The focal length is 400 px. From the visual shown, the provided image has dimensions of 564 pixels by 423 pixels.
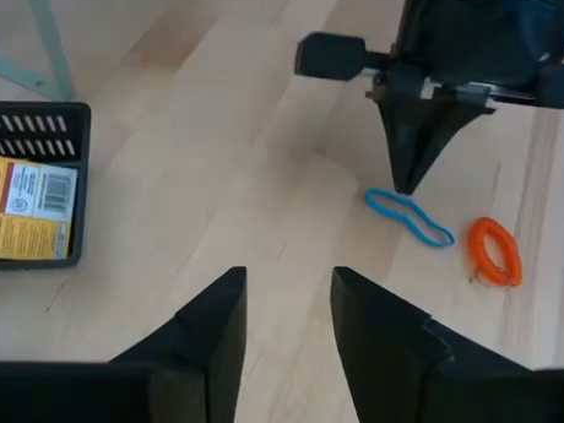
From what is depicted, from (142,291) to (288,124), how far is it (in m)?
0.187

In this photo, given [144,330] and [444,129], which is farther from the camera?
[444,129]

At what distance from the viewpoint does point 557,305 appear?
13.29 inches

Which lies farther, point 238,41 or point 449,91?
point 238,41

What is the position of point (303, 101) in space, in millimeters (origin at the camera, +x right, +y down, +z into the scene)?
(19, -101, 366)

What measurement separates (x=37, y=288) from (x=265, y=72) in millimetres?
262

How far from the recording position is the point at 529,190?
1.249 feet

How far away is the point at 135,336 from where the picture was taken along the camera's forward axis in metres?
0.254

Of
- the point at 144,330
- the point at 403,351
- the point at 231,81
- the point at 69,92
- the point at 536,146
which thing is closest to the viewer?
the point at 403,351

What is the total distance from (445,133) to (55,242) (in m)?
0.277

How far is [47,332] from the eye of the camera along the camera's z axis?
0.243m

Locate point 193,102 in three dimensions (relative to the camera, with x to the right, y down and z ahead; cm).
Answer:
(-7.7, -9.4, 33.9)

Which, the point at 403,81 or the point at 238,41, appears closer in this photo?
the point at 403,81

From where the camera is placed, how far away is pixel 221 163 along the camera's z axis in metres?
0.321

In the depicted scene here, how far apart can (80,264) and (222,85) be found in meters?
0.195

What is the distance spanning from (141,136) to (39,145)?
75 millimetres

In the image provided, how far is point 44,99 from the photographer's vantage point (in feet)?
1.014

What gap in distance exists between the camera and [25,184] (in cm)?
25.3

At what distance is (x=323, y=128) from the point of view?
35.8 centimetres

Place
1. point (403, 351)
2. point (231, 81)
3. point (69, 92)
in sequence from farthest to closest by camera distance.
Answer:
point (231, 81)
point (69, 92)
point (403, 351)

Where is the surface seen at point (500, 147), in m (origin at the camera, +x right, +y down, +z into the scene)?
(0.208, -0.061, 0.396)

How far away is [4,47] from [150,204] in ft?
0.638

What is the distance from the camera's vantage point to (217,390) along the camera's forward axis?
0.064 metres
